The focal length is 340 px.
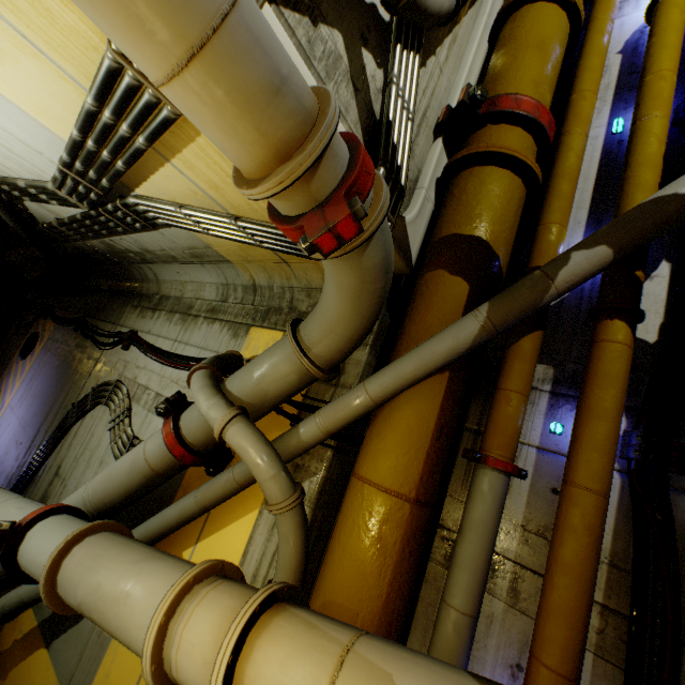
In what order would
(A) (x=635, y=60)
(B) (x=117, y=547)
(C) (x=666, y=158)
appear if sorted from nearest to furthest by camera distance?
1. (B) (x=117, y=547)
2. (C) (x=666, y=158)
3. (A) (x=635, y=60)

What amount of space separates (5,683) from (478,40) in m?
9.74

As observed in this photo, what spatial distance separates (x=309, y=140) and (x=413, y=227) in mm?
2026

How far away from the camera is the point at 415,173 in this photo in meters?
3.43

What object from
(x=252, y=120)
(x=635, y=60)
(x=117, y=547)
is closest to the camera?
(x=252, y=120)

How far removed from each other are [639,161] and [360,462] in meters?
3.25

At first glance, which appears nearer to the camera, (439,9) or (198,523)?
(439,9)

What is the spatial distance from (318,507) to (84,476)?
4429 mm

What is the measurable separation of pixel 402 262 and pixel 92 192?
342 cm

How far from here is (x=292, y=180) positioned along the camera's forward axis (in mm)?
1556

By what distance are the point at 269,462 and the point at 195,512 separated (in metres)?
1.26

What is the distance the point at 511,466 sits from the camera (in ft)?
7.82

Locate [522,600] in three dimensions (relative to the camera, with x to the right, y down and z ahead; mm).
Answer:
(1249, 1789, 2371)

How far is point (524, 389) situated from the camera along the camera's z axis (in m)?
2.55

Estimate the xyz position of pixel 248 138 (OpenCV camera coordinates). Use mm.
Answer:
(-397, -863, 1450)

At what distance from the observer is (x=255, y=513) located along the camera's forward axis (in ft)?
10.9

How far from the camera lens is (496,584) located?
2.48 metres

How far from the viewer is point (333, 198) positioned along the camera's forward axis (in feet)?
5.62

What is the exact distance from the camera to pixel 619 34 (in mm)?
3768

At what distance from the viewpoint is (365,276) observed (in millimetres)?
2250

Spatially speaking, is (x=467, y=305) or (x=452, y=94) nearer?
(x=467, y=305)

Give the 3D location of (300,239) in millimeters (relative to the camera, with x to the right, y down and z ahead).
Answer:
(-217, -531, 1761)

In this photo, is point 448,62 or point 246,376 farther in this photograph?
point 448,62
